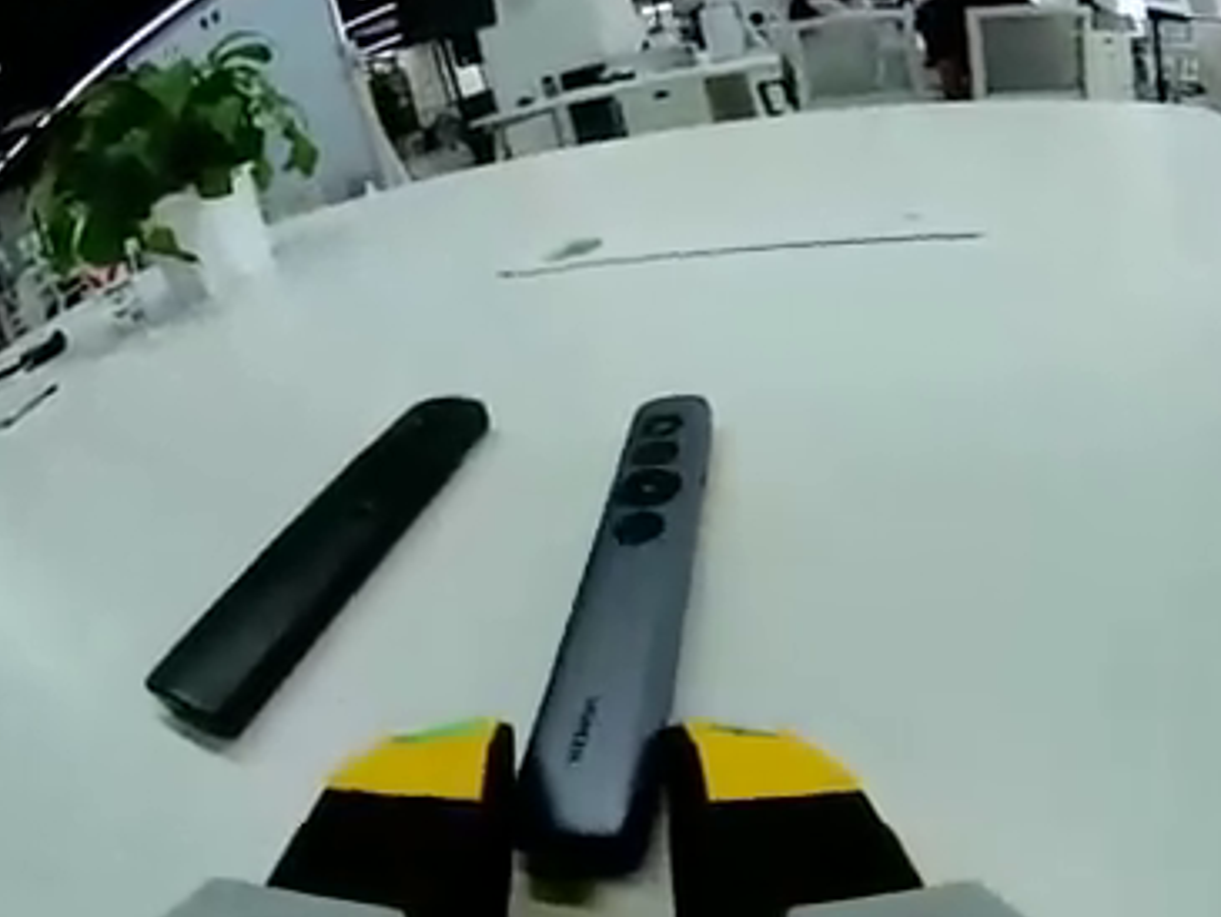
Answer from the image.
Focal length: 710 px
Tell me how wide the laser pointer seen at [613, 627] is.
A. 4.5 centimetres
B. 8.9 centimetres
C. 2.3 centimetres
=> C
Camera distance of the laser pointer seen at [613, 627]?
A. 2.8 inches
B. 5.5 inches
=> B
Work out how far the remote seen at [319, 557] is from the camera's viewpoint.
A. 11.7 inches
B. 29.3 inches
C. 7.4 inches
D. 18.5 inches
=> C
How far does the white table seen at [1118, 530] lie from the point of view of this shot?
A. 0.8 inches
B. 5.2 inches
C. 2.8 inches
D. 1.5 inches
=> B
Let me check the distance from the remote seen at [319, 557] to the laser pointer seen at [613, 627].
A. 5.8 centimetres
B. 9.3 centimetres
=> B
